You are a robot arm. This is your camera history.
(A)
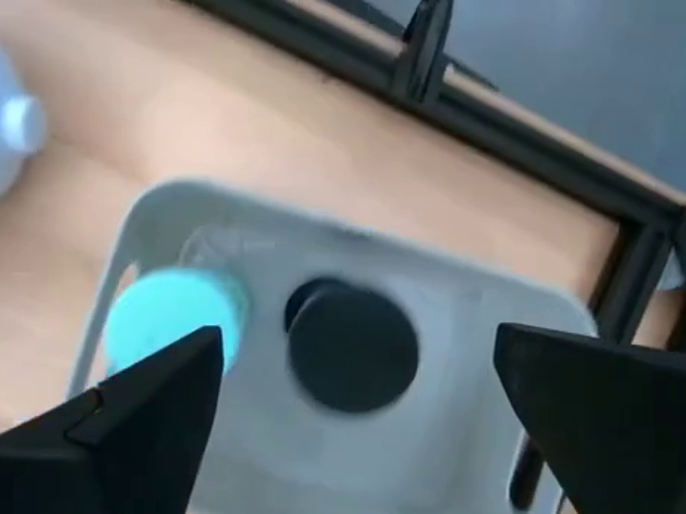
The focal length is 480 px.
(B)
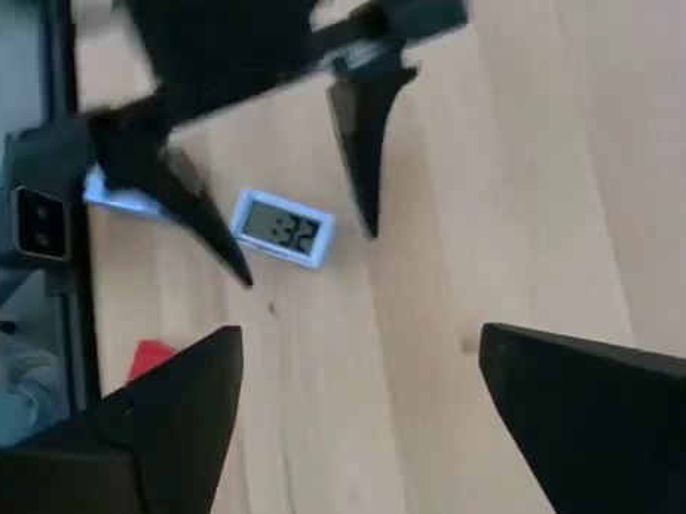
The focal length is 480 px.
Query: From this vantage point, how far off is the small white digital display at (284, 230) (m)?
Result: 0.301
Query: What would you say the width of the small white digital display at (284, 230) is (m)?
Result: 0.036
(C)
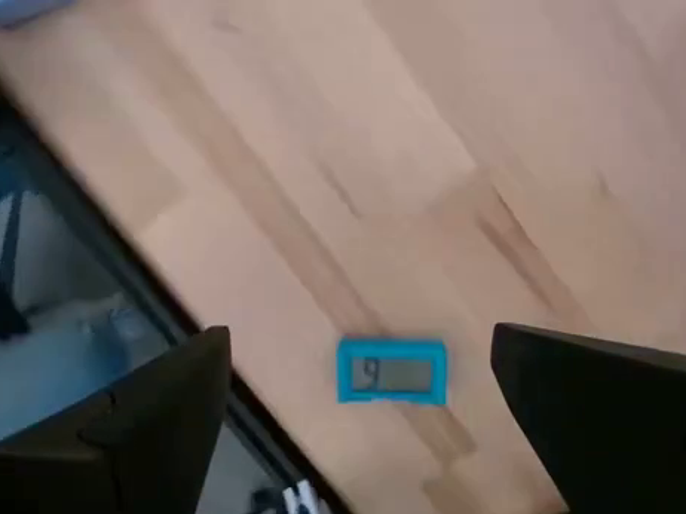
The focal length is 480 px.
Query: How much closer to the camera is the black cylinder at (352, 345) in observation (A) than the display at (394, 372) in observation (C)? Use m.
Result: 0.112
